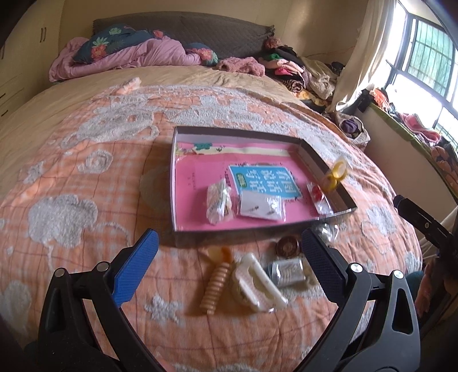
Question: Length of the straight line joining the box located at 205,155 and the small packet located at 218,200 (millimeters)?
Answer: about 132 mm

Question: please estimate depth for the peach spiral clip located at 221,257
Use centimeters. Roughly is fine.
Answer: about 18 cm

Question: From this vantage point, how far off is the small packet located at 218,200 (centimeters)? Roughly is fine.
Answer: about 22 cm

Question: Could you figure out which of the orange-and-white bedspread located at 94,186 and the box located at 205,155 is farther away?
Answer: the box

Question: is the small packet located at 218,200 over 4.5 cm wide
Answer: no

